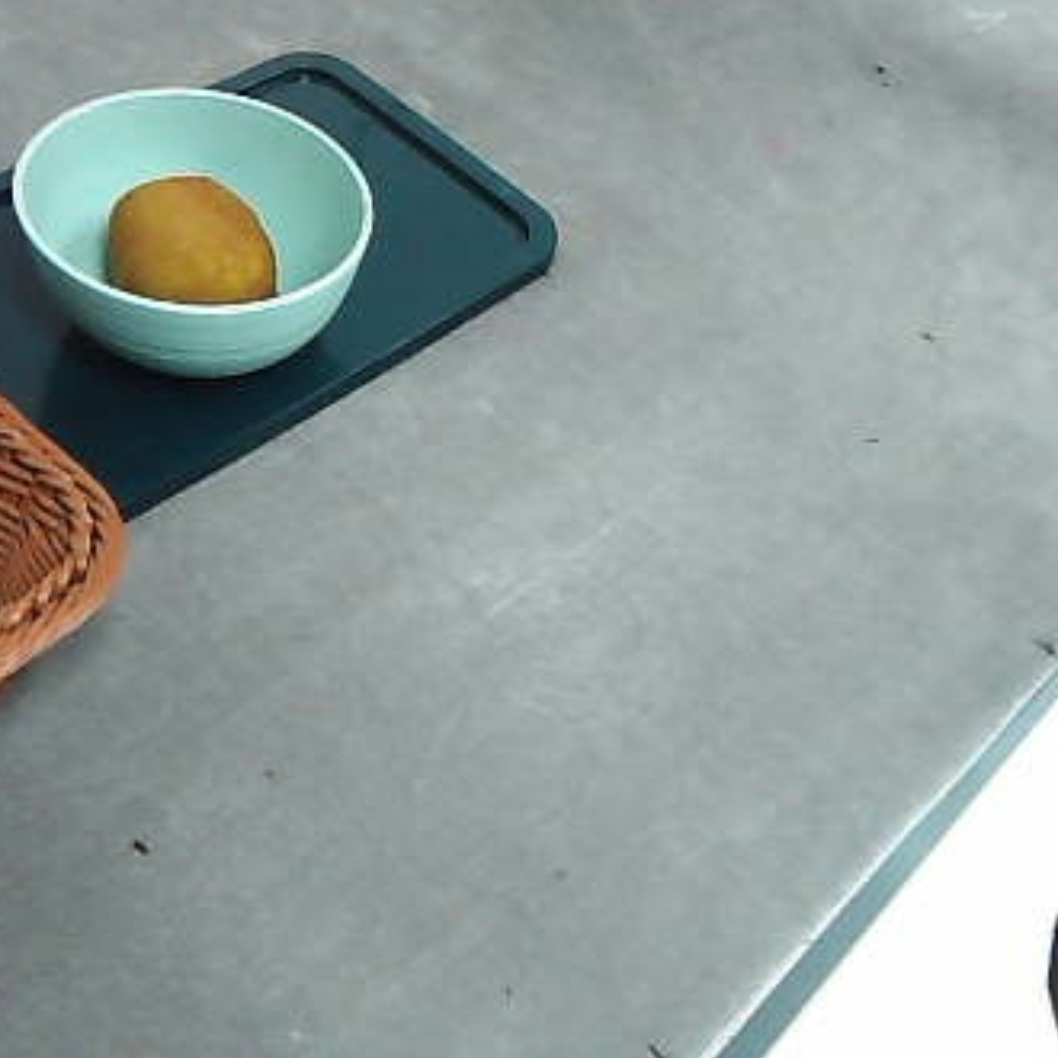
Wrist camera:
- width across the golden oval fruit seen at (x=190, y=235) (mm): 56
